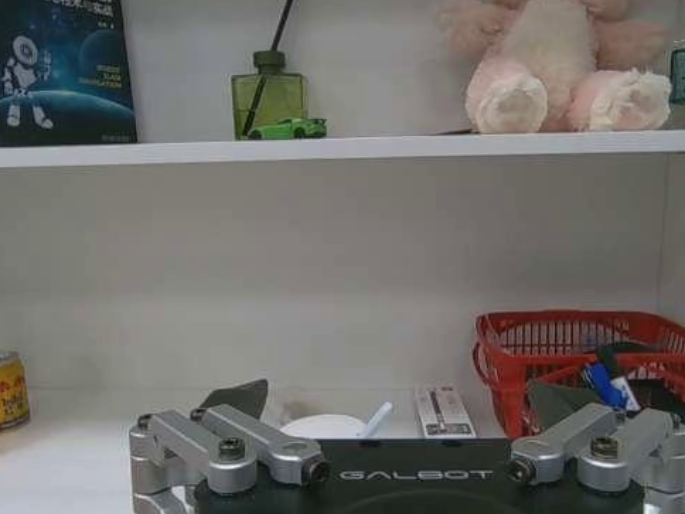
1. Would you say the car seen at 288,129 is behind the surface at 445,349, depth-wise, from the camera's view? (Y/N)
N
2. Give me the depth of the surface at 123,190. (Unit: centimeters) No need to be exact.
Approximately 79 cm.
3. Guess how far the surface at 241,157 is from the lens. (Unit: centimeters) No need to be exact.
The surface at 241,157 sits about 46 cm away.
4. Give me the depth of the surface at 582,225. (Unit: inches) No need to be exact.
That's 29 in.
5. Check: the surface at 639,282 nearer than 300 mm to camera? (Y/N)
N
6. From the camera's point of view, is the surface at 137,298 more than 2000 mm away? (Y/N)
N
